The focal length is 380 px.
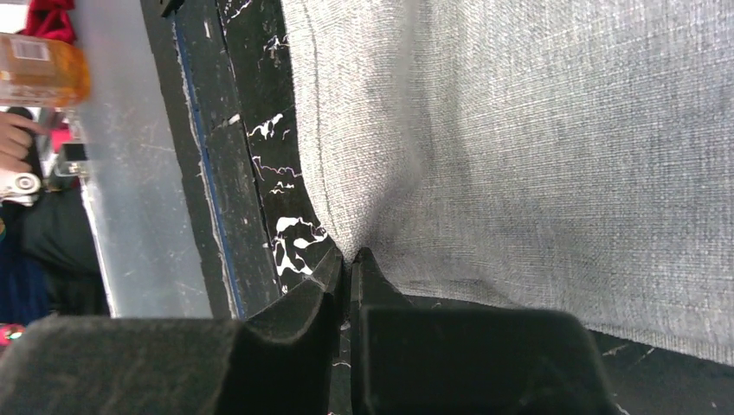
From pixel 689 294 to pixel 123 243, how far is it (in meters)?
0.627

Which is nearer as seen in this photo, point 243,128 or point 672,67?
point 672,67

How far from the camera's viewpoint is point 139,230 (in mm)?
474

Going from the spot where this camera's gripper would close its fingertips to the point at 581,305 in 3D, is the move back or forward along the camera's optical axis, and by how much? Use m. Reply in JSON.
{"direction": "back", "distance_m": 0.023}

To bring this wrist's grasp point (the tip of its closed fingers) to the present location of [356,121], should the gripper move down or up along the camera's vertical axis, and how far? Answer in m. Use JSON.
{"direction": "up", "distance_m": 0.051}

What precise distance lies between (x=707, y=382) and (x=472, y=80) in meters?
0.122

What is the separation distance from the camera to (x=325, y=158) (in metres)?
0.143

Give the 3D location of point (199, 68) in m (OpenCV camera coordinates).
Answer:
(-0.134, -0.114, 0.297)

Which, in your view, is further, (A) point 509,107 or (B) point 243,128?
(B) point 243,128

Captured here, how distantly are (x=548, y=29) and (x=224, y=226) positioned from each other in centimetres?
26.9

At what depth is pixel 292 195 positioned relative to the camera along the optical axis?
238 millimetres

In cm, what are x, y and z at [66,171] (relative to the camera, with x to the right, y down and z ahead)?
(-53.7, -7.1, 66.1)

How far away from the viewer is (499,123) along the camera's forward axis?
0.445 ft

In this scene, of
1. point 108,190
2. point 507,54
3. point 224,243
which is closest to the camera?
point 507,54

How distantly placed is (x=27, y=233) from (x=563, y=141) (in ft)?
3.342

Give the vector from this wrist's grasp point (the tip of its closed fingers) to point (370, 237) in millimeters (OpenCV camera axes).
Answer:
(9, -7, 0)

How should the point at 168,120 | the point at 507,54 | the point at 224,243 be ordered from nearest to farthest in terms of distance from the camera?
the point at 507,54 → the point at 224,243 → the point at 168,120

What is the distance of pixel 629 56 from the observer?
0.347 feet

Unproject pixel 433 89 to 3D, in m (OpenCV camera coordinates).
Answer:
(0.026, -0.049, 0.149)

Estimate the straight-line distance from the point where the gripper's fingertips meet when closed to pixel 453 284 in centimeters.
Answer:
4.7

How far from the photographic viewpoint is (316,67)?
0.141 metres

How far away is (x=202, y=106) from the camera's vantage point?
0.303 metres

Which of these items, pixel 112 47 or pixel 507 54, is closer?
pixel 507 54

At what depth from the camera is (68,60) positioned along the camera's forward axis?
511 mm

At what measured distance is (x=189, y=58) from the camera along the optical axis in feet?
1.003

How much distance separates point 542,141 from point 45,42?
0.644m

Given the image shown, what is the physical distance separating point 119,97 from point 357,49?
0.435 metres
